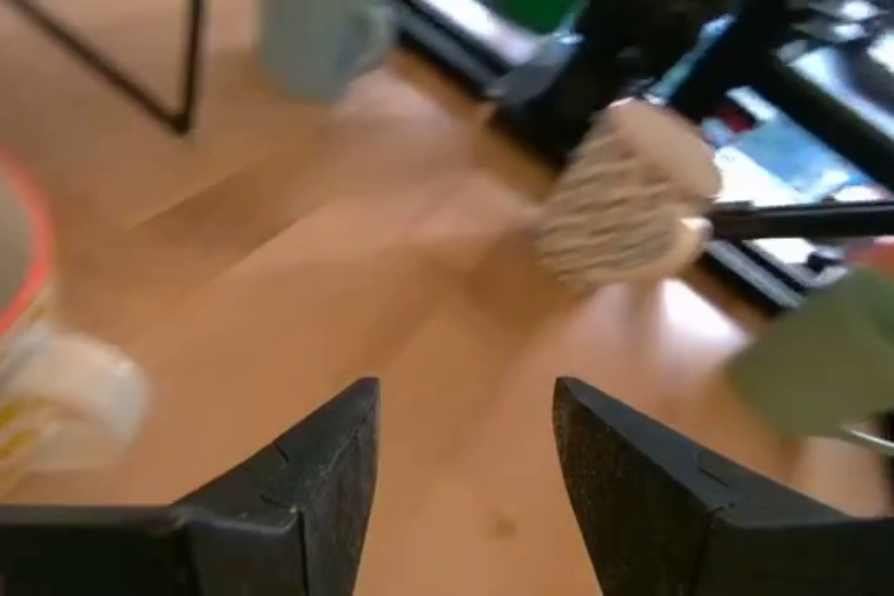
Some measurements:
the mug at (838, 365) left or right of hand: Right.
the mug at (838, 365) depth along approach from fingertips: 19.5 cm.
